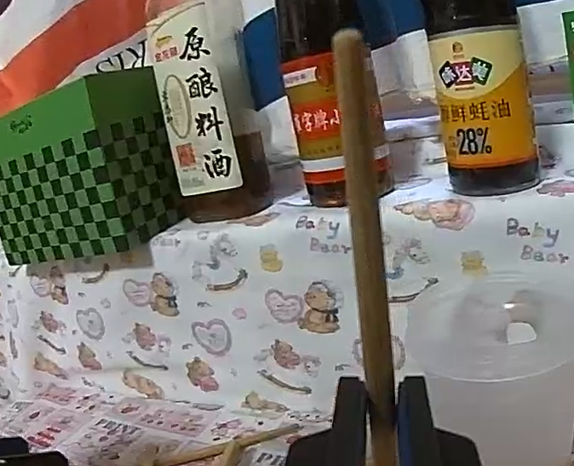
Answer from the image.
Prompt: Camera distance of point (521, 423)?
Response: approx. 21.5 cm

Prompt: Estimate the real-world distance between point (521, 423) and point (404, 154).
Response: approx. 24.1 cm

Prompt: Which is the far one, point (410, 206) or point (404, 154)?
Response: point (404, 154)

